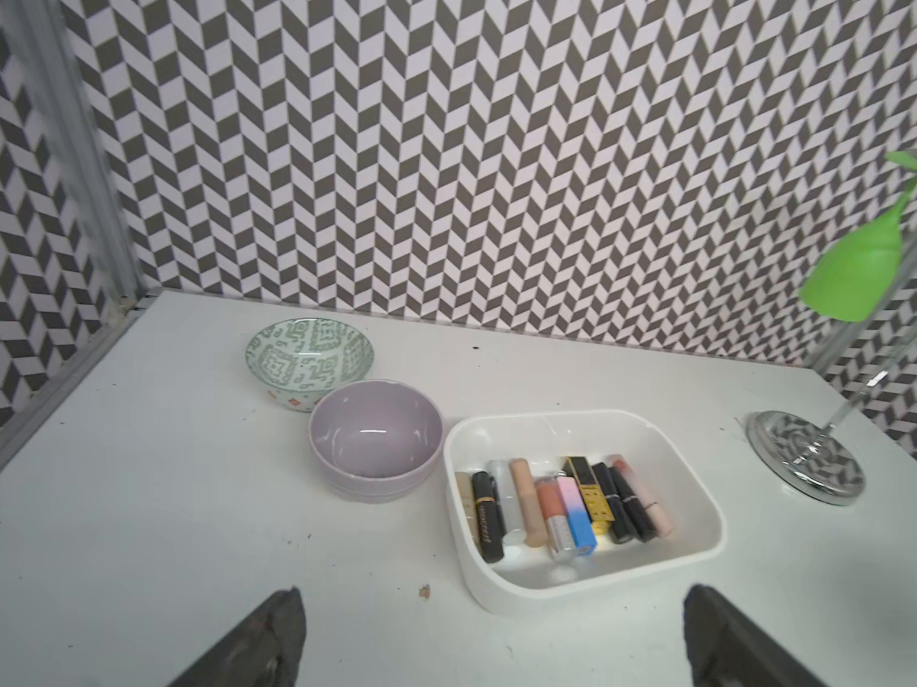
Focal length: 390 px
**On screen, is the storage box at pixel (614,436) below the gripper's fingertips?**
No.

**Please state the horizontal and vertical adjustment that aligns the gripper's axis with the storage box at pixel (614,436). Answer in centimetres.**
Aligning the claw with the storage box at pixel (614,436) in the gripper's frame takes 15.7 cm to the right and 17.2 cm down.

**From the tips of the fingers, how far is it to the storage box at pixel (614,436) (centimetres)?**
Around 38.4 cm to the storage box at pixel (614,436).

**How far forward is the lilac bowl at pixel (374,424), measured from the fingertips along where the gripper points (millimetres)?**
Estimated 288 mm.

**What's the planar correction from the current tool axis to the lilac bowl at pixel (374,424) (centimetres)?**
In the tool frame, pointing the fingers straight at the lilac bowl at pixel (374,424) calls for a shift of 10.4 cm to the left and 14.6 cm down.

